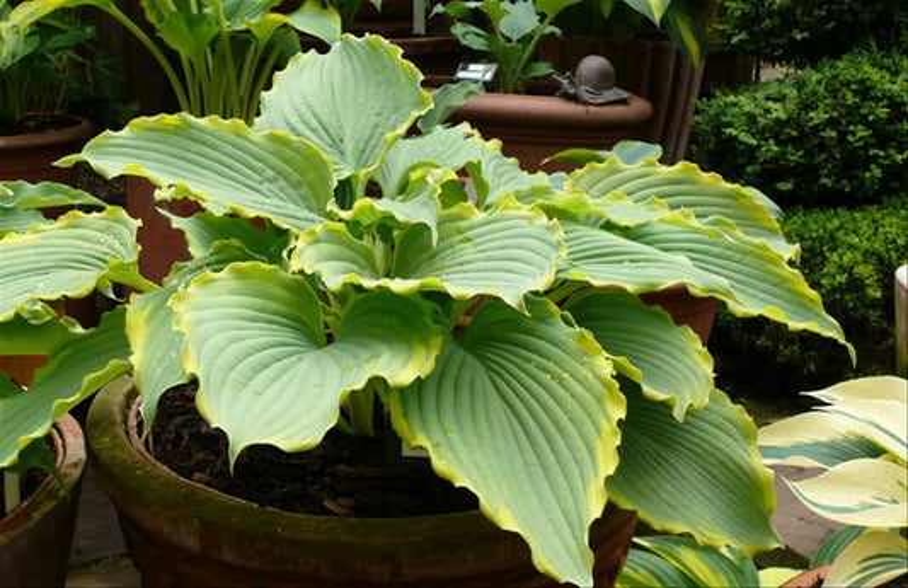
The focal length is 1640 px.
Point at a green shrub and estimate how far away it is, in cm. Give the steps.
Pixel: (815, 133)
Edges: (690, 147), (907, 121)
Span in the image = √((907 − 690)² + (147 − 121)²) = 219 px
Real span ≈ 34.5 cm
Depth = focal length × real span ÷ span in the image = 1640 × 34.5 ÷ 219 = 258.4 cm
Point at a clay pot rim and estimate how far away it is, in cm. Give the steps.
Pixel: (208, 498)
Edges: (89, 433), (515, 536)
Span in the image = √((515 − 89)² + (536 − 433)²) = 438 px
Real span ≈ 35.5 cm
Depth = focal length × real span ÷ span in the image = 1640 × 35.5 ÷ 438 = 132.9 cm
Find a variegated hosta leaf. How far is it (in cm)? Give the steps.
Pixel: (218, 166)
Edges: (89, 142), (331, 190)
Span in the image = √((331 − 89)² + (190 − 142)²) = 247 px
Real span ≈ 20.0 cm
Depth = focal length × real span ÷ span in the image = 1640 × 20.0 ÷ 247 = 132.8 cm
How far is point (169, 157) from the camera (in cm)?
131.4
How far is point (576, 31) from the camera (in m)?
3.030
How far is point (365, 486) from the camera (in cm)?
133.6
